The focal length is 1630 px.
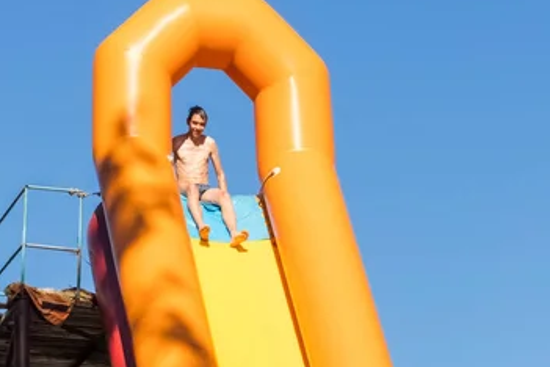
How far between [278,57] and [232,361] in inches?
123

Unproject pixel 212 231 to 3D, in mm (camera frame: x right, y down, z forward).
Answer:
(-560, 427, 14561)

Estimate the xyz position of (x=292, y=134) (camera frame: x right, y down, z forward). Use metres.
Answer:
(0.15, -0.44, 14.45)

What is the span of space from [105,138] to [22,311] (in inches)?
77.9

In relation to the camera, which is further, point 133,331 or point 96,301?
point 96,301

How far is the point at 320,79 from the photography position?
14.9m

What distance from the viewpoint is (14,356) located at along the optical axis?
14796 millimetres

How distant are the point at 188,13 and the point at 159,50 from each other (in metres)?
0.55

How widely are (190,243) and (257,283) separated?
81 cm

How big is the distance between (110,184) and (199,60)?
196 centimetres

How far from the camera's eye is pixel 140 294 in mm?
12702

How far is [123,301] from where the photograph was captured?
13223mm

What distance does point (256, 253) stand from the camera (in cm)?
1424

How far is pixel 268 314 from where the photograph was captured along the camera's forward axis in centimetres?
1368

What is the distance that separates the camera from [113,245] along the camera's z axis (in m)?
13.2

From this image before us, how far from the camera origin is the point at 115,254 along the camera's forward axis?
43.2 ft

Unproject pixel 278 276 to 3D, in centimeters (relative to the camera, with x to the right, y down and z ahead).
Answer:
(3, 81, 1405)

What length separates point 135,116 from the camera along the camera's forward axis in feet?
46.1

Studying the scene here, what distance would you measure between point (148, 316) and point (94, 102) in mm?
2462
